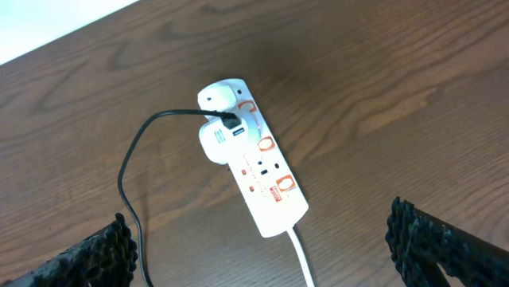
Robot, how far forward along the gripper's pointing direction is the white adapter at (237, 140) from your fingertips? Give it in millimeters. About 194 millimeters.
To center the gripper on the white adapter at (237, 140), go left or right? Left.
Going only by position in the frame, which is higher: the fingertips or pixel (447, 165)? Pixel (447, 165).
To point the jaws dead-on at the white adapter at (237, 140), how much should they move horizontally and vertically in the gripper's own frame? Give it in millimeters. 18 millimeters to the left, 48 millimeters down.
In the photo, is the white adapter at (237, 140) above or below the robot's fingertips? Above.
